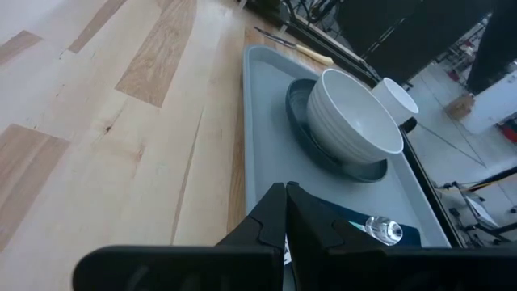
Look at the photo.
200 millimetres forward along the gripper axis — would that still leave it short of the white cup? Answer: yes
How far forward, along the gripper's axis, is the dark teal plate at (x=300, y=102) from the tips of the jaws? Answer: 300 millimetres along the approach axis.
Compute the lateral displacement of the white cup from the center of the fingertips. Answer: Approximately 226 millimetres to the right.
